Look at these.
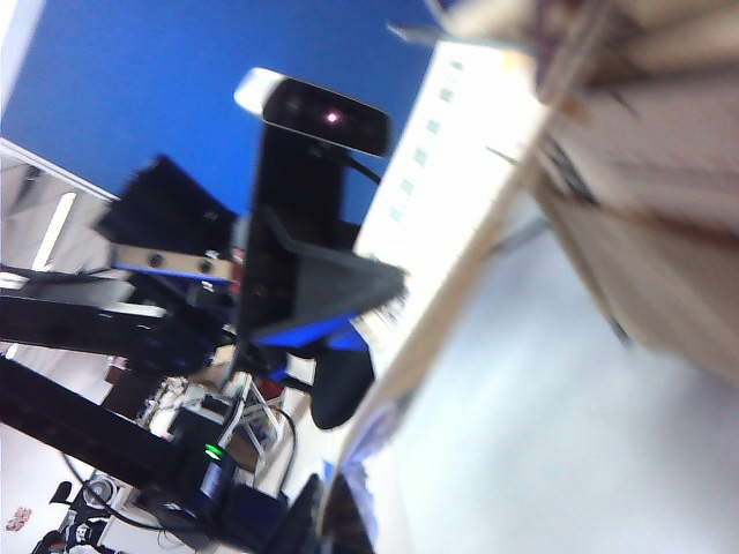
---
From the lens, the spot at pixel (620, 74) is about 5 inches away.
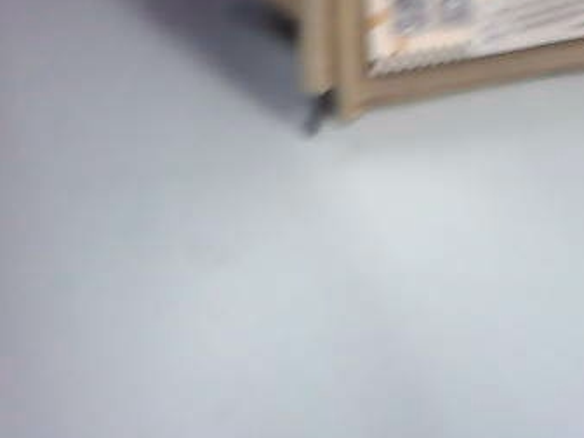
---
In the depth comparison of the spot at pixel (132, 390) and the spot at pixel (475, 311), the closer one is the spot at pixel (132, 390).
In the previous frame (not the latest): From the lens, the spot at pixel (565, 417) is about 11 inches away.
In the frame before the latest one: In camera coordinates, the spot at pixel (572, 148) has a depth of 7 inches.
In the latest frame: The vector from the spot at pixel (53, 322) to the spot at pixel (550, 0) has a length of 9 inches.
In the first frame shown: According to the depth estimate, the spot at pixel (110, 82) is 20 inches from the camera.
